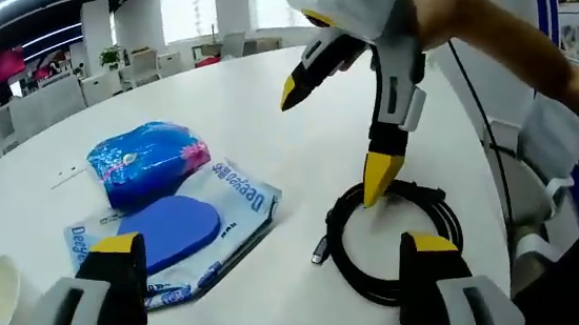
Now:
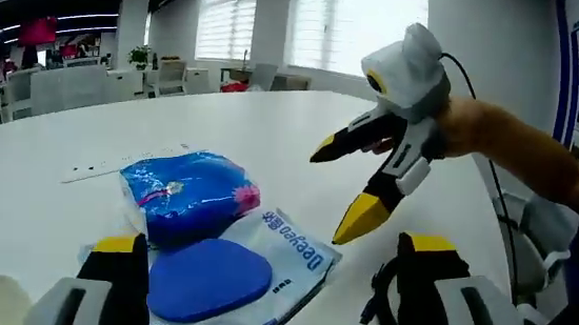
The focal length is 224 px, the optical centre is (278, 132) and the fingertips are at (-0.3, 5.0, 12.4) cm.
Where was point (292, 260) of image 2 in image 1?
[236, 204]
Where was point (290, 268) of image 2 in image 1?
[235, 212]
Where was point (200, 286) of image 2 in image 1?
[155, 240]
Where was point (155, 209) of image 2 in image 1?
[112, 179]
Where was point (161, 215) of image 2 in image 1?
[117, 183]
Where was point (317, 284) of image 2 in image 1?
[263, 224]
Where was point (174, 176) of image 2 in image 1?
[128, 149]
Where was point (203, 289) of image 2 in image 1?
[158, 243]
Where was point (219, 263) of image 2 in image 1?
[172, 217]
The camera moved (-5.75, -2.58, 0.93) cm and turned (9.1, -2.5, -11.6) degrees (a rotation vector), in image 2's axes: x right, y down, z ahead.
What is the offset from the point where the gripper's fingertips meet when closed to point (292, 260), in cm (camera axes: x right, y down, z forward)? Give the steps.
Same point in image 1: (236, 204)
Lens distortion: large, but it mostly cancels out here
Without the rotation = (236, 204) rotated by (-9.1, 2.5, 11.6) degrees = (226, 235)
Parallax in x = 226 − 292 = -66 px
Pixels from centre = 226 − 278 = -52 px
Depth = (focal length × move right − pixels from centre × move ahead) / parallax = (224 × (-5.75) − (-52) × 0.93) / (-66) = (-1288 − (-48.36)) / (-66) = -1239.64 / (-66) = 18.8 cm
Right of the camera ≈ 1.3 cm
Down from the camera ≈ 12.2 cm
Offset = (right, down, depth) − fingertips = (1.3, 12.2, 18.8) − (-0.3, 5.0, 12.4) = (1.6, 7.2, 6.4) cm
Between the fingers? no
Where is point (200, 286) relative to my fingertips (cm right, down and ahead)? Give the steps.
Same point in image 1: (155, 240)
Lens distortion: too large to triangulate
Depth ≈ 13.5 cm
Right of the camera ≈ -6.0 cm
Down from the camera ≈ 11.9 cm
Offset = (right, down, depth) − fingertips = (-6.0, 11.9, 13.5) − (-0.3, 5.0, 12.4) = (-5.7, 6.9, 1.1) cm
Between the fingers? no
